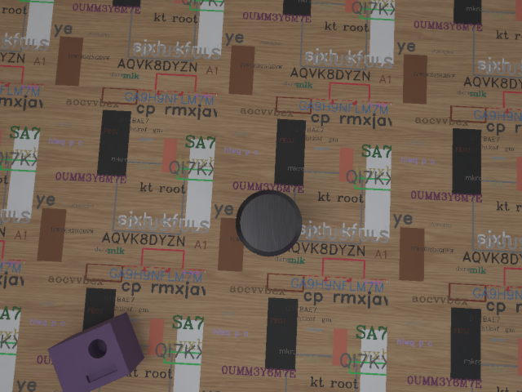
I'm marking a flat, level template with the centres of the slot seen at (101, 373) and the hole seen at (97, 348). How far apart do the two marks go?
2.4 cm
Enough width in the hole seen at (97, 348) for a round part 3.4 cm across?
no
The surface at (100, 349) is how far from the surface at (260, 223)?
23.6 cm
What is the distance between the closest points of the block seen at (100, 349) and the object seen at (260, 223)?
15.7 cm
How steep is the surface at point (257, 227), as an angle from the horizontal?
0°
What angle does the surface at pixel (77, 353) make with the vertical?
90°
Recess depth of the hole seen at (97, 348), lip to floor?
2.1 cm
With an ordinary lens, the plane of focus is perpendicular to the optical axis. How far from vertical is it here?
85°
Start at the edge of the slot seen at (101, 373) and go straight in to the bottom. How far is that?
0.4 cm
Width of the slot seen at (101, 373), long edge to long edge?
0.7 cm
